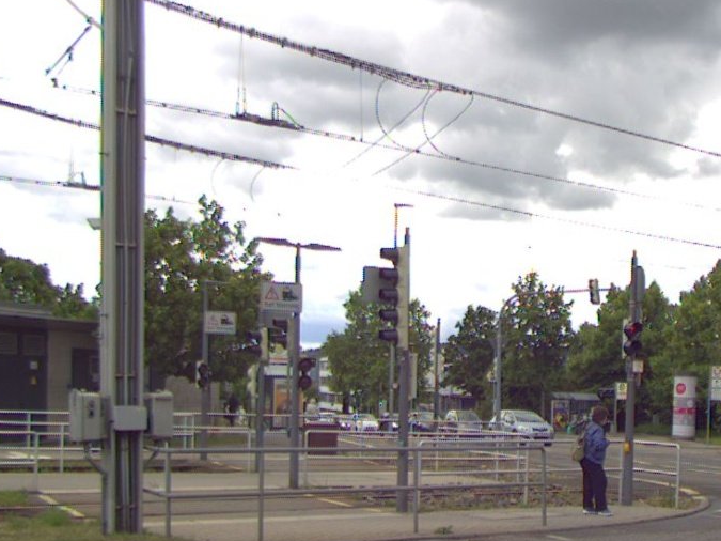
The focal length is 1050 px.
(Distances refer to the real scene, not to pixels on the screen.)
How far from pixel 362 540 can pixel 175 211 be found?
23.3 m

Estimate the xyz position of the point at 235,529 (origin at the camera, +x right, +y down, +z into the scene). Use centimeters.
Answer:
(-138, 276, 1161)

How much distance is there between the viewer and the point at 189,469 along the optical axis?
64.2 feet

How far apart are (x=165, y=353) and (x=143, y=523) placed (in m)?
20.9

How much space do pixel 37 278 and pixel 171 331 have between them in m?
32.3

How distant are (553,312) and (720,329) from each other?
15401 millimetres

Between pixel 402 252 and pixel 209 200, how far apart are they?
19.9m

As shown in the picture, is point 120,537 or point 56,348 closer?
point 120,537

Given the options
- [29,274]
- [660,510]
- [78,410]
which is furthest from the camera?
[29,274]

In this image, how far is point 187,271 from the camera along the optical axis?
108 ft

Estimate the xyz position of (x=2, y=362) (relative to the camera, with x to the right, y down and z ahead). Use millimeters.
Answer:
(-10250, 2633, 31298)

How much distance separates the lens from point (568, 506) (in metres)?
14.6

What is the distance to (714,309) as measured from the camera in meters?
71.3

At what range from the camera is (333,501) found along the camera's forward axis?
50.0 ft

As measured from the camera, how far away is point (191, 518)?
12.9 m

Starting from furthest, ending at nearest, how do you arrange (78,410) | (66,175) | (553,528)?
(66,175), (553,528), (78,410)

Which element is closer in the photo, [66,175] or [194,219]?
[66,175]

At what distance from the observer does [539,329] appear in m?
74.5

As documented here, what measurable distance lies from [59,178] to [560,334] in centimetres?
5725

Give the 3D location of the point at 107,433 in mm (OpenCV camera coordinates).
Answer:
(-2659, 1664, 11271)

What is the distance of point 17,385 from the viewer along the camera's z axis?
31.6 m

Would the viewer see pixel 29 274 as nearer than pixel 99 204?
No

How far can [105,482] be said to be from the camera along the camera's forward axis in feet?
36.5
